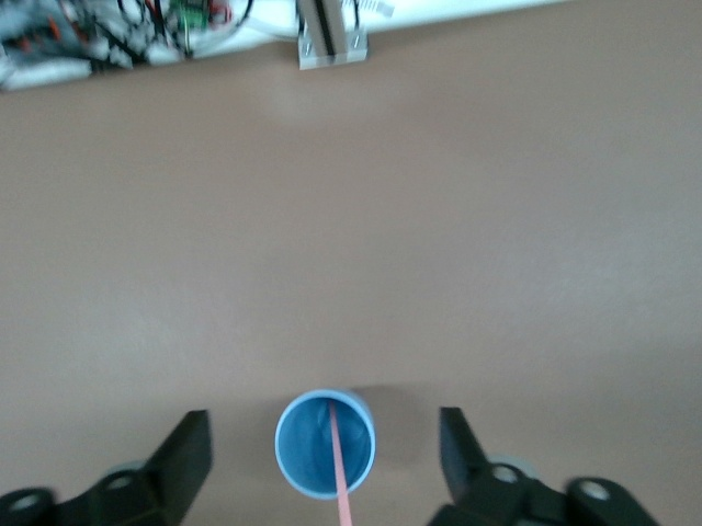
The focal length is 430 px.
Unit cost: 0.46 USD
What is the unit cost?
0.46 USD
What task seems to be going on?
Putting a stick in a cup, or taking it out
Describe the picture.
A blue cup with a thin pinkish stick in it sits on a plain beige surface between two black gripper fingers, with wires and a metal post at the top edge.
Relative move from jaws to the chopstick at [338, 466]?
0.0 cm to the right, 11.9 cm down, 15.8 cm forward
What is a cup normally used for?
Holding drinks
